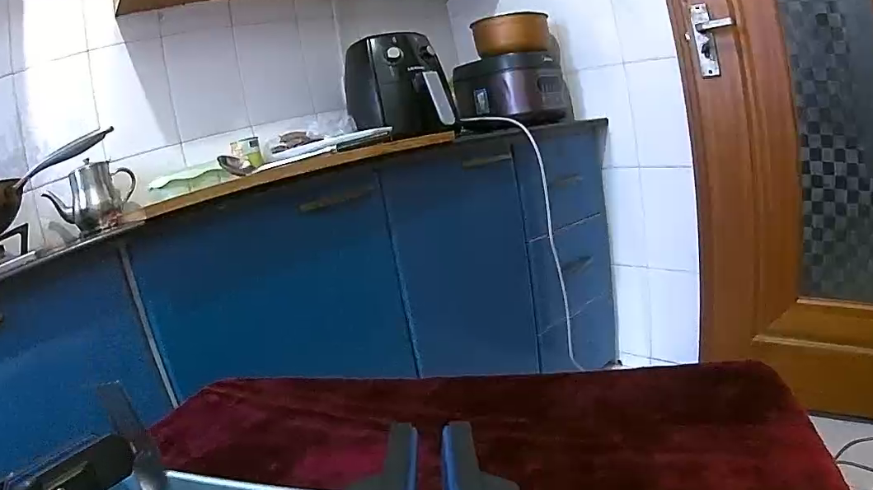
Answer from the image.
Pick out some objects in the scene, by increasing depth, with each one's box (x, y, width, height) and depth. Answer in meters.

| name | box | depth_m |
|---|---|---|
| wooden door | [129, 166, 288, 234] | 0.821 |
| silver metal kettle | [42, 159, 95, 76] | 0.907 |
| wooden door | [378, 138, 161, 239] | 1.006 |
| black air fryer | [345, 32, 112, 106] | 1.092 |
| brown pot | [471, 12, 80, 45] | 1.187 |
| clear plastic bag | [260, 113, 94, 48] | 1.296 |

